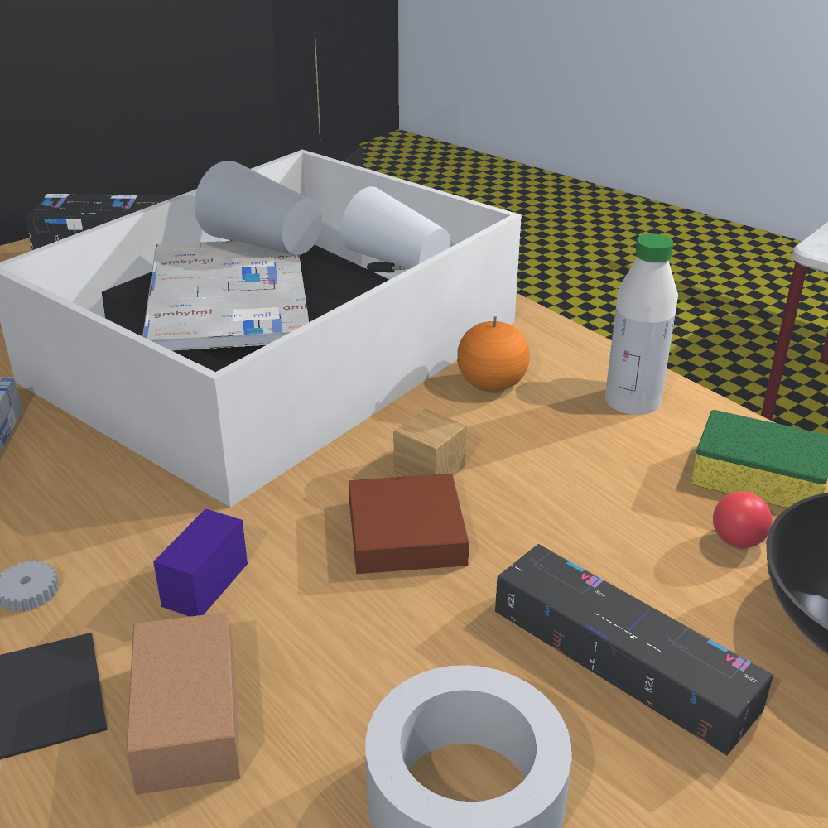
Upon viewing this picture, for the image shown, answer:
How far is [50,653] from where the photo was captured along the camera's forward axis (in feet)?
2.269

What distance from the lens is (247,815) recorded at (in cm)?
59.2

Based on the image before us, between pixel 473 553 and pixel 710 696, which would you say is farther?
pixel 473 553

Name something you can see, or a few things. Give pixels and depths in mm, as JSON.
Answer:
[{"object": "book", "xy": [223, 296], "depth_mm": 929}]

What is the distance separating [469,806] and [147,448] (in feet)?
1.482

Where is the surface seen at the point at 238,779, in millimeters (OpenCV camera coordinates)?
(-104, 217, 612)

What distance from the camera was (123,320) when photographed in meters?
0.955

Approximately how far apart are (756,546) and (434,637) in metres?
0.265

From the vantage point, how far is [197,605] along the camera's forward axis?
71.5 cm

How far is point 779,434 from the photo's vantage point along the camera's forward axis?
0.848 m

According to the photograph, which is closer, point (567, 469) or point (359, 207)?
point (567, 469)

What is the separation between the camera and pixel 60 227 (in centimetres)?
114.1

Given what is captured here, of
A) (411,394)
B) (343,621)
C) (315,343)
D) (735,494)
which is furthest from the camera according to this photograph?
(411,394)

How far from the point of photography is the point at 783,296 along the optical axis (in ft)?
10.324

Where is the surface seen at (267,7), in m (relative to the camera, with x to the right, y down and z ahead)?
(-0.189, -0.525, 1.336)

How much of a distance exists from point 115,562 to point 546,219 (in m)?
3.049

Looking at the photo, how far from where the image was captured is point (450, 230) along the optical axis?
107.7 cm

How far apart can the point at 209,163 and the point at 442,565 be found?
0.814 m
